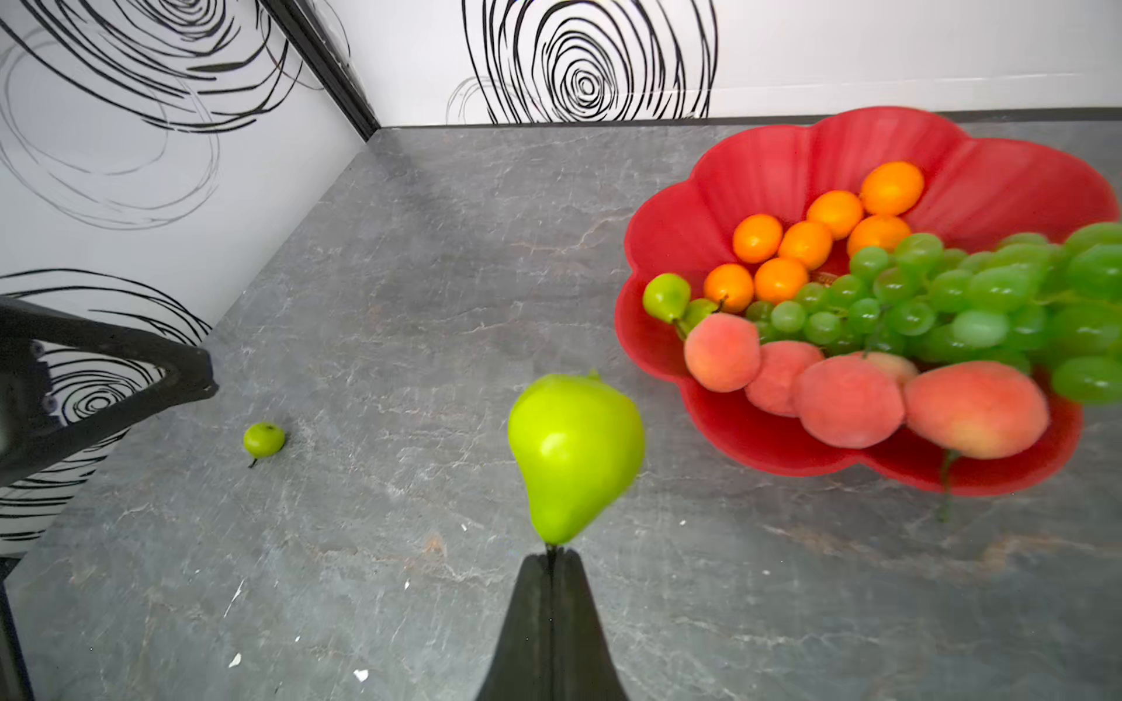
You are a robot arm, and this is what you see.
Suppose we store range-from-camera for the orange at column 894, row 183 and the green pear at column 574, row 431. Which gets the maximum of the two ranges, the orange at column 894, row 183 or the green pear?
the orange
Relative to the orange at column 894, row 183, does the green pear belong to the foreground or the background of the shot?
the foreground
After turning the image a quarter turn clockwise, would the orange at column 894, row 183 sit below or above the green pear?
below
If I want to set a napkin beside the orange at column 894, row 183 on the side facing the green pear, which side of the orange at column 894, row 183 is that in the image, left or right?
left
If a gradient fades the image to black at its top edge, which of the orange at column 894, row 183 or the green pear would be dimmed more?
the orange
